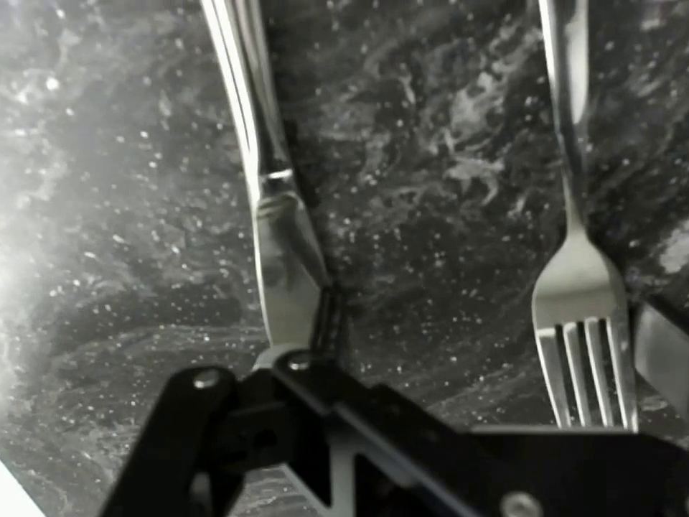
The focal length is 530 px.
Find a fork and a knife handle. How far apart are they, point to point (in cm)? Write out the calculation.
Fork: at (578, 295), depth ≈ 14.9 cm
Knife handle: at (268, 148), depth ≈ 13.3 cm
Offset in the image plane ≈ 9.2 cm
Depth offset = 14.9 - 13.3 = 1.6 cm
Total distance = √(offset in the image plane² + depth offset²) = √(9.2² + 1.6²) = 9.3 cm
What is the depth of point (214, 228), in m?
0.151
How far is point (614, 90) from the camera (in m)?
0.124
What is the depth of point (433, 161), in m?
0.136
